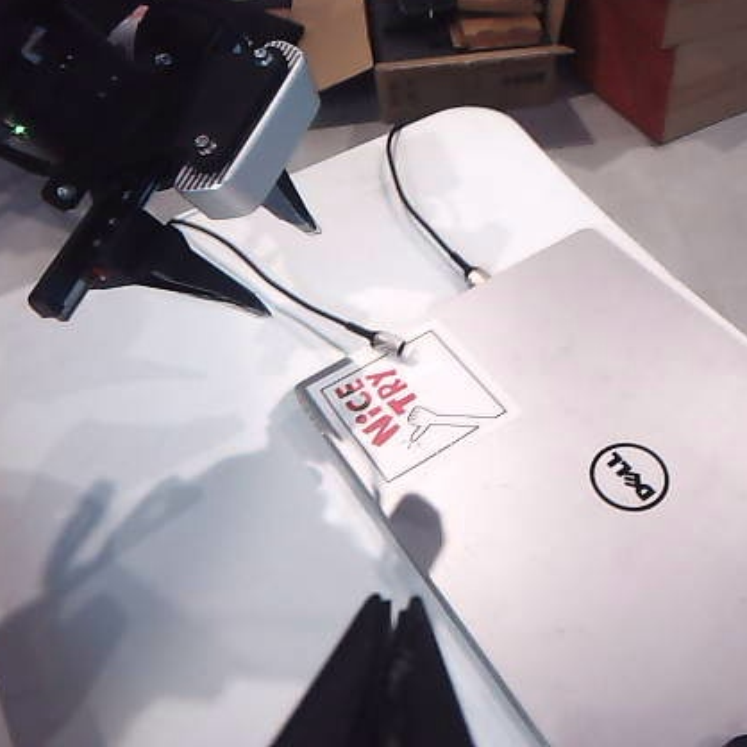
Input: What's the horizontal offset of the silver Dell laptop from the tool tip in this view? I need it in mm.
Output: right 101 mm
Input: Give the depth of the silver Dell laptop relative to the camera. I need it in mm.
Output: roughly 392 mm
